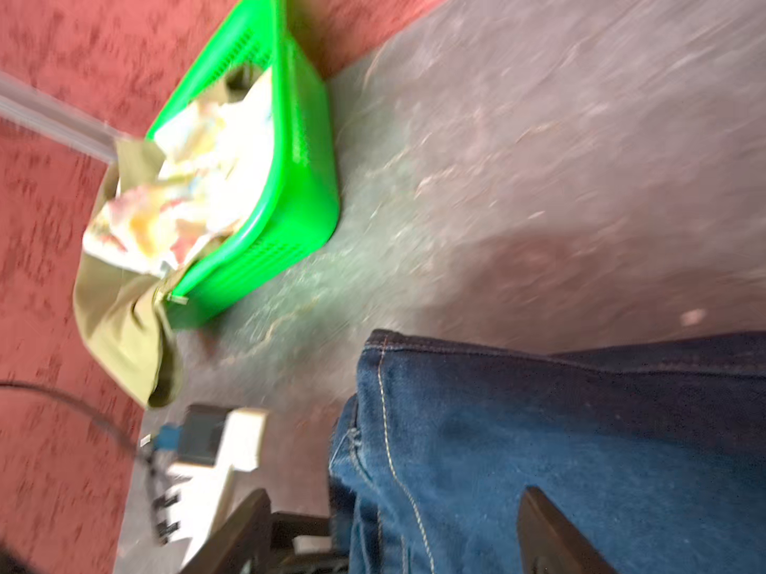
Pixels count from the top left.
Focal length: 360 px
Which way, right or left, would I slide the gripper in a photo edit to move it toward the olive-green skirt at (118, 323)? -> left
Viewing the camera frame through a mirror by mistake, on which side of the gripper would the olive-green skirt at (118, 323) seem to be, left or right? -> right
